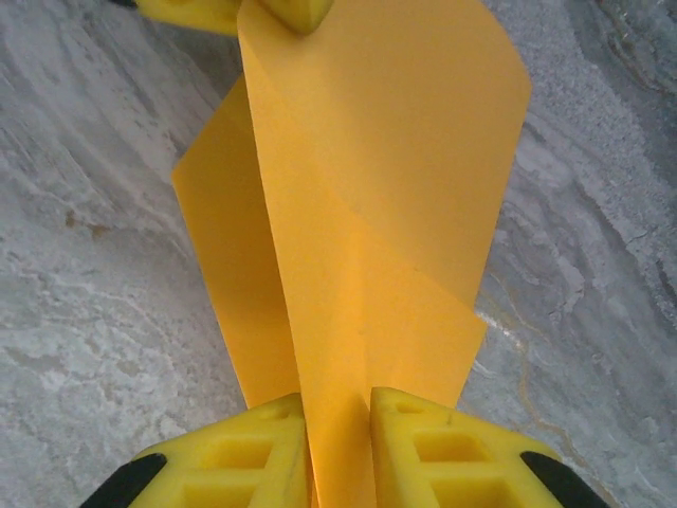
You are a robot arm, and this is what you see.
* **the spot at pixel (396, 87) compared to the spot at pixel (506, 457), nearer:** The spot at pixel (506, 457).
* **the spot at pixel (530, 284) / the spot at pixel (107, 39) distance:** 15.7 centimeters.
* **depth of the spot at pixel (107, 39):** 13.0 centimeters.
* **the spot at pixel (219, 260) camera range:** 11.3 centimeters.
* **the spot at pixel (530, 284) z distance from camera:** 13.4 centimeters.
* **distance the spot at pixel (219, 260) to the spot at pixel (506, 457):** 8.3 centimeters.
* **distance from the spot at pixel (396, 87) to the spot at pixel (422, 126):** 1.4 centimeters.
